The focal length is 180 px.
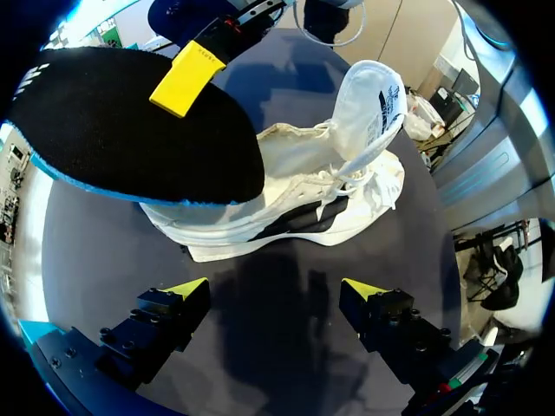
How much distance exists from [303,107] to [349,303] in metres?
0.314

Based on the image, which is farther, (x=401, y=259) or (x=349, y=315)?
(x=401, y=259)

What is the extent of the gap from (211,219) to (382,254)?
0.210 m

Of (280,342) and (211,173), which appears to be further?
(280,342)

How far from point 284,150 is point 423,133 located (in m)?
1.957

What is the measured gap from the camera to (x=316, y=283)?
0.194m

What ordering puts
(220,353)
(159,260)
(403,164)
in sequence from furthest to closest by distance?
(403,164) → (159,260) → (220,353)

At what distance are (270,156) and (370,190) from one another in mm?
102

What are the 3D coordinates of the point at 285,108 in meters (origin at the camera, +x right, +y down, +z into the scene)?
(0.017, -0.182, 0.288)

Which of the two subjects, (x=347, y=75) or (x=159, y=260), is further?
(x=159, y=260)

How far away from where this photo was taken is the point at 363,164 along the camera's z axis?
9.4 centimetres

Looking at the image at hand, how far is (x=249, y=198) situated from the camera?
9.5 centimetres

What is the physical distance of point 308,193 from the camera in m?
0.118

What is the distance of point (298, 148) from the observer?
0.521 ft

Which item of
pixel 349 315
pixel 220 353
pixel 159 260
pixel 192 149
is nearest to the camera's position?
pixel 192 149

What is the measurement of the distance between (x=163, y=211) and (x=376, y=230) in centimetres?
24.1

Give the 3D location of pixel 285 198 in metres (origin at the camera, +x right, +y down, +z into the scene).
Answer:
(0.006, -0.008, 0.115)

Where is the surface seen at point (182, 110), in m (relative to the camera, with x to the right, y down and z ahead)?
(-0.044, -0.048, 0.069)

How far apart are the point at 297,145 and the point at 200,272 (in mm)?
171

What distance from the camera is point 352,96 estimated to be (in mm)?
102

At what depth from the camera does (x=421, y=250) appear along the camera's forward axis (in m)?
0.211

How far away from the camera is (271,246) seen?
20.6 cm

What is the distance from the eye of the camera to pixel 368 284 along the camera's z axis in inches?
7.65
